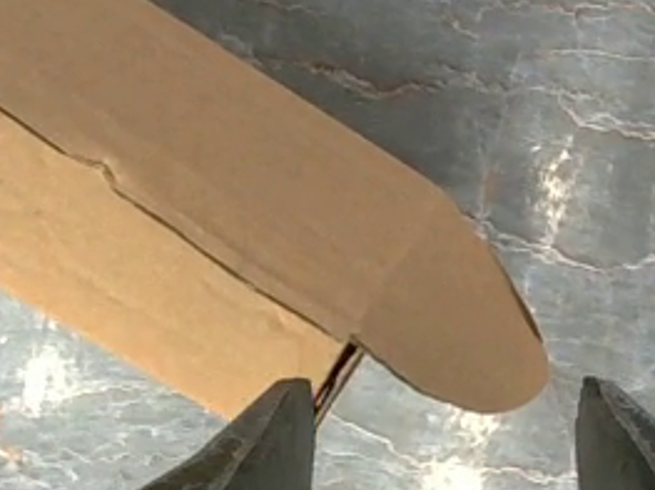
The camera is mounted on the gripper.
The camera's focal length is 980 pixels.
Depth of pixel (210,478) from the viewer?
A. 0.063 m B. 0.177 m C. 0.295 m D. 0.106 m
D
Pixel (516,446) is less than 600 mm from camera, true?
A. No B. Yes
B
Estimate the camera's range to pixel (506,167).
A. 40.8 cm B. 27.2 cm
B
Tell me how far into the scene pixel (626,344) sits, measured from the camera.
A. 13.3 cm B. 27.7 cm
B
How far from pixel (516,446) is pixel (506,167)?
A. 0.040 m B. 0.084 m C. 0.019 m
B
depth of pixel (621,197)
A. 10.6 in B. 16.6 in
A
